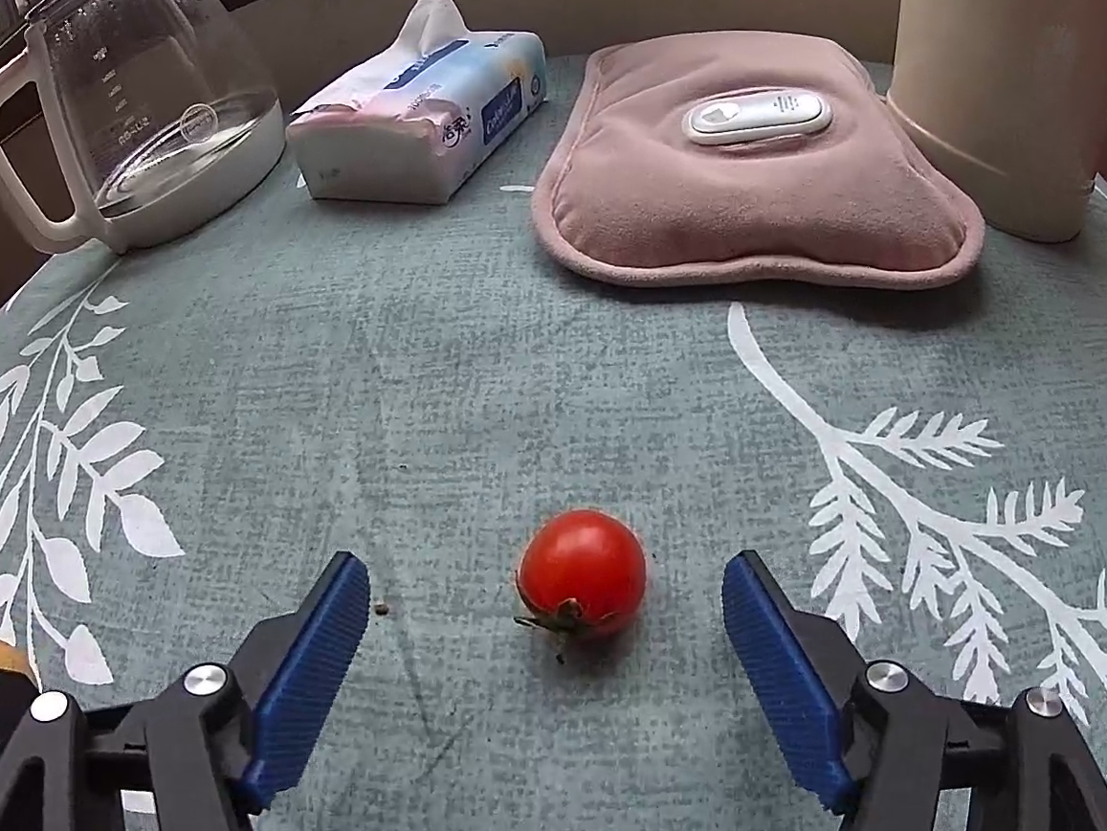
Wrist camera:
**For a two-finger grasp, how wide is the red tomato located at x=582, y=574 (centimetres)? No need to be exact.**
3

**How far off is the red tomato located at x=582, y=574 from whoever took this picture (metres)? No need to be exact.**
0.12

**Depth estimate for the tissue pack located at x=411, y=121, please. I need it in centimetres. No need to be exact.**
23

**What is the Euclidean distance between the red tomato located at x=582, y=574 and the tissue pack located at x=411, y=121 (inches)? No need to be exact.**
8

